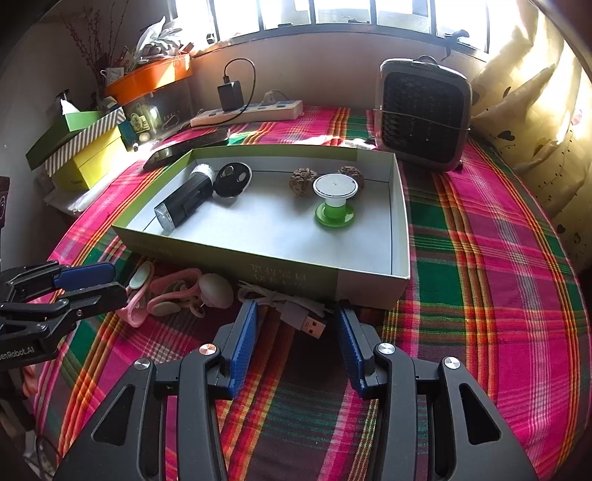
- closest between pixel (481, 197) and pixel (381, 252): pixel (381, 252)
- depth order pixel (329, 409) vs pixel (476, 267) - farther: pixel (476, 267)
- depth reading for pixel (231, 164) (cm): 22.0
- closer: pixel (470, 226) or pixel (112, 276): pixel (112, 276)
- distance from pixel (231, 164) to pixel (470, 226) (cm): 24.8
